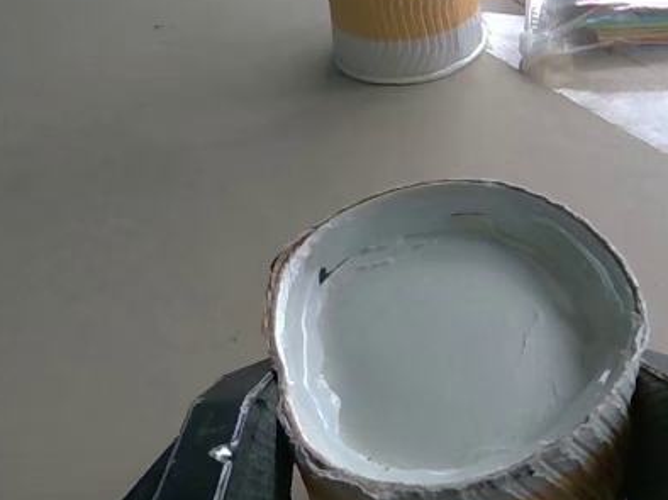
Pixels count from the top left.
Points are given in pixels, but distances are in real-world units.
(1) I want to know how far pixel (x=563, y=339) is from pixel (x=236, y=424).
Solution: 0.047 meters.
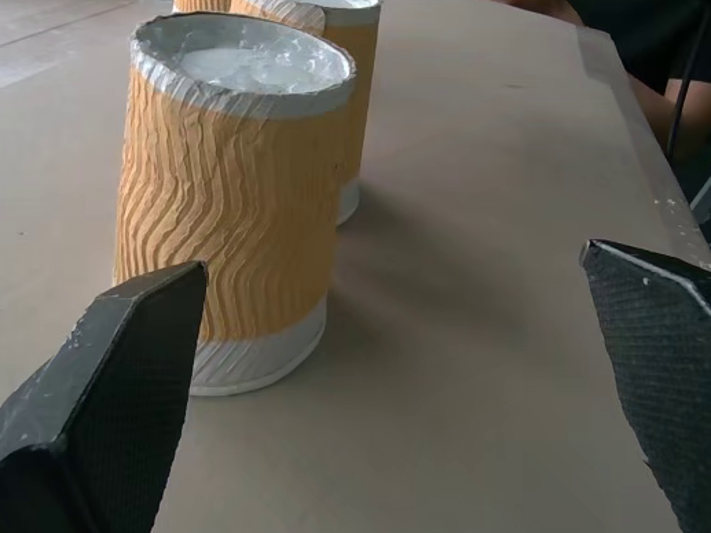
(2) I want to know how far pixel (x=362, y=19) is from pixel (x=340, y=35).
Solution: 0.012 meters.
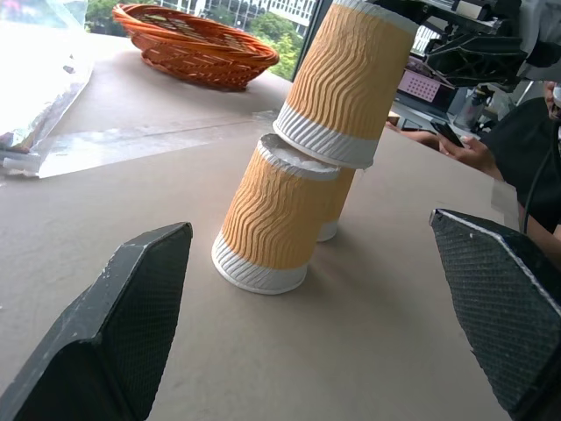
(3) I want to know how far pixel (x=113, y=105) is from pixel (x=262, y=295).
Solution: 0.297 meters.
